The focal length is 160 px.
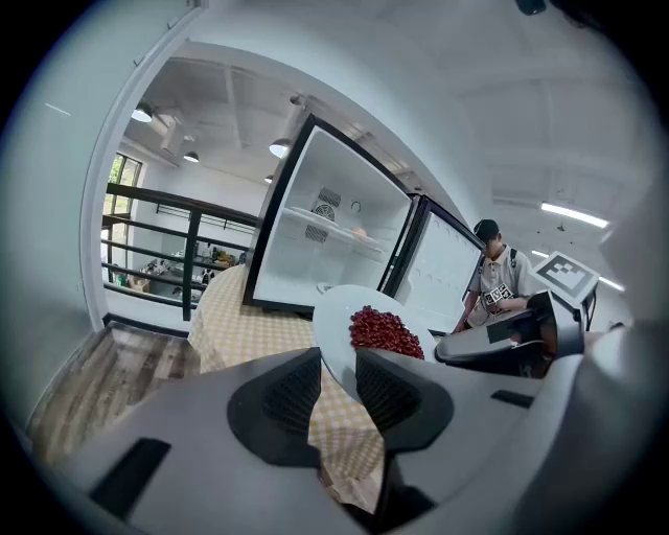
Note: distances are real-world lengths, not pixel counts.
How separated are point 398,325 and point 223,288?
0.503 meters

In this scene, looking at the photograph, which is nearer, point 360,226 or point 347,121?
point 360,226

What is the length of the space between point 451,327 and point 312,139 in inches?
32.93

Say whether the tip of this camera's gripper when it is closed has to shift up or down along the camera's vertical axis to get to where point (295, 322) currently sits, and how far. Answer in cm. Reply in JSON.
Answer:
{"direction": "down", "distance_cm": 9.7}

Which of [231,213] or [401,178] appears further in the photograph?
[401,178]

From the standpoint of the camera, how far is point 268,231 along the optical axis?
31.0 cm

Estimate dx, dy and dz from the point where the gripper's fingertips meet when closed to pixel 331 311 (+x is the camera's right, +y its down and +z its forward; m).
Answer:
(-0.011, -0.013, 0.031)

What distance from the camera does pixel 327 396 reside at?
0.230 meters

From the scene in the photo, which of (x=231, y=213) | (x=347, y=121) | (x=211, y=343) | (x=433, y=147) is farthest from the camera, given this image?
(x=347, y=121)

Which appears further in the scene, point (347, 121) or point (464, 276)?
point (347, 121)

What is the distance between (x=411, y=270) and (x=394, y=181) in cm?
28.5

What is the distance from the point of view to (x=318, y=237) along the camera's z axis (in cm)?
59.6

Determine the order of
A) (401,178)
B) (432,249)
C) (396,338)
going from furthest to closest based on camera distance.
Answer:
(401,178) → (432,249) → (396,338)

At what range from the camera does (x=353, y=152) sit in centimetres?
33.6

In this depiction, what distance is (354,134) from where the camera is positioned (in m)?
2.850

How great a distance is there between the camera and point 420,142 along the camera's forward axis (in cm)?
137.0

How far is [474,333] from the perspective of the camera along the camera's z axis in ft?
0.398

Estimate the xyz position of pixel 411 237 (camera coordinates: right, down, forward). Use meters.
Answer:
(0.242, -0.098, 0.471)

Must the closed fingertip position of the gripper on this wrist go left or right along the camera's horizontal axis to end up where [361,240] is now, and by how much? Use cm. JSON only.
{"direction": "right", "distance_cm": 7.1}

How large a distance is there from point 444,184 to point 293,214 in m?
2.355

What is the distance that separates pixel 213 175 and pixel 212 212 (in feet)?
18.223

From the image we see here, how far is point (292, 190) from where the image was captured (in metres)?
0.488

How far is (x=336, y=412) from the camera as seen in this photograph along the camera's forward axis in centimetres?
20.4

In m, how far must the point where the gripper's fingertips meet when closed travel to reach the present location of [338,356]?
0.020

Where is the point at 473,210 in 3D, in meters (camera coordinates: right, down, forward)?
(2.670, -1.125, 2.393)

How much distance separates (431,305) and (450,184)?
7.368ft

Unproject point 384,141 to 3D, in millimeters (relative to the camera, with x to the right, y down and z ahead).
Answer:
(502, -1313, 1335)
